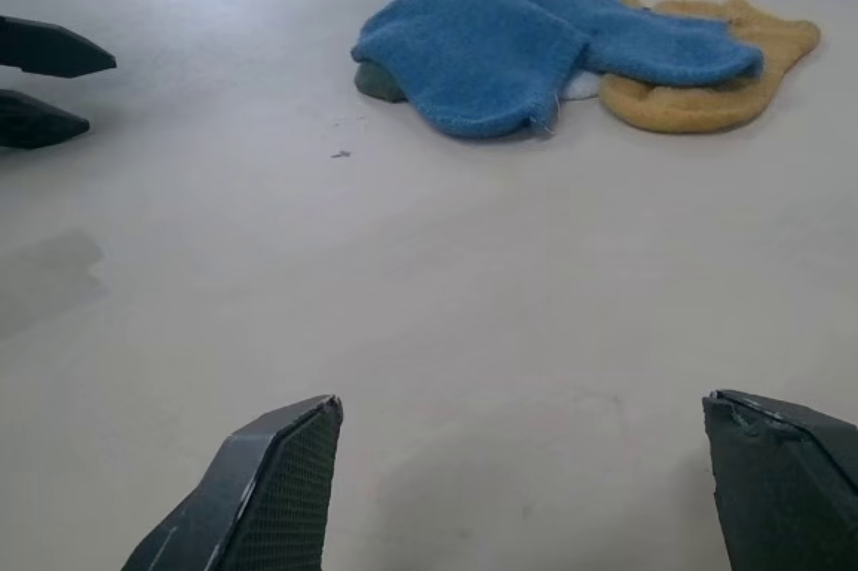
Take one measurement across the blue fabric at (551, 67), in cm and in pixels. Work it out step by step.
Real size ~ 16.5 cm
Edges: (385, 67), (760, 67)
Apparent size = 760 - 385 = 375 px
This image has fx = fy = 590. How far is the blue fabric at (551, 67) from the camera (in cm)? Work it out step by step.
Distance from the camera = focal length * real size / apparent size = 590 * 16.5 / 375 = 26.0 cm
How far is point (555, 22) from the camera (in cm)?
26.3
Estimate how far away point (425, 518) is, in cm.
12.9
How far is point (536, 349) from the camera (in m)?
0.16
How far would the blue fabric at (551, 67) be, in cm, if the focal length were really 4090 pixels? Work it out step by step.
Distance from the camera = focal length * real size / apparent size = 4090 * 16.5 / 375 = 180.0 cm
